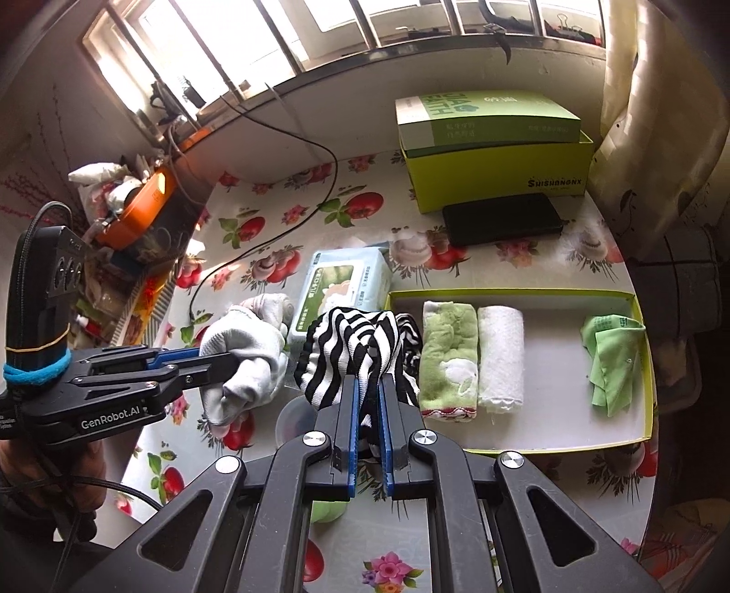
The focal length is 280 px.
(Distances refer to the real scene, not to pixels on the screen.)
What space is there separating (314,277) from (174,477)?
0.393m

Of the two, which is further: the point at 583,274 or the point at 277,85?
the point at 277,85

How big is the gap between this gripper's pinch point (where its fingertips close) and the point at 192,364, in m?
0.108

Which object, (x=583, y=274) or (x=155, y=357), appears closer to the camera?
(x=155, y=357)

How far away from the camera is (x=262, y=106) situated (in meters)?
0.414

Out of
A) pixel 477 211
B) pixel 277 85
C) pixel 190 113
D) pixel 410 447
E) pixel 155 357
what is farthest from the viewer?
pixel 190 113

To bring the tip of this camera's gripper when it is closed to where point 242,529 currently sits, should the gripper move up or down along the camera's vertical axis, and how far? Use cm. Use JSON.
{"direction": "down", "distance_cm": 2.0}

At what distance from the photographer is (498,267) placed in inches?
12.12

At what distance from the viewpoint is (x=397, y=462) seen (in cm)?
7.1

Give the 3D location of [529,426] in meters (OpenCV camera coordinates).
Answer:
(0.153, 0.108, 0.213)

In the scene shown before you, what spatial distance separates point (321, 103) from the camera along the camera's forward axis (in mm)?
408

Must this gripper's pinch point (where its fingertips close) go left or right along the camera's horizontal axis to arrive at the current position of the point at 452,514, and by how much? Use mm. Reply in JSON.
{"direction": "right", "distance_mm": 18}

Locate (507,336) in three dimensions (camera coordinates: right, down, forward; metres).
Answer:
(0.133, 0.025, 0.237)

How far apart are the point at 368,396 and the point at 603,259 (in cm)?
35.1

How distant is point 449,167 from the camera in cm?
31.7

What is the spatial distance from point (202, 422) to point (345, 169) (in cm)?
52.8

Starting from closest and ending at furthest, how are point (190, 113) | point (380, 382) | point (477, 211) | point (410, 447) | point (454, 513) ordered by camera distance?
point (454, 513) → point (410, 447) → point (380, 382) → point (477, 211) → point (190, 113)

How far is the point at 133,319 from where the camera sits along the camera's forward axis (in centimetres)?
58.0

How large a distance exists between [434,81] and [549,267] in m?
0.347

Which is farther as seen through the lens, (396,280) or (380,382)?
(396,280)

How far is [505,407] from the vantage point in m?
0.207

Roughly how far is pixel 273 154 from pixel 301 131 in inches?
3.69

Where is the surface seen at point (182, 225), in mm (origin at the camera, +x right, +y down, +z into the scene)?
(-498, -232, 626)

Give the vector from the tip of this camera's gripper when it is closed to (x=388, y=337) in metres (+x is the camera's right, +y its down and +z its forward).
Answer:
(0.010, -0.023, 0.005)

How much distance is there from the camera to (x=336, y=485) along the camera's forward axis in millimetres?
63

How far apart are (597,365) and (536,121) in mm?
284

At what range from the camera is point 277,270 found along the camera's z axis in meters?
0.435
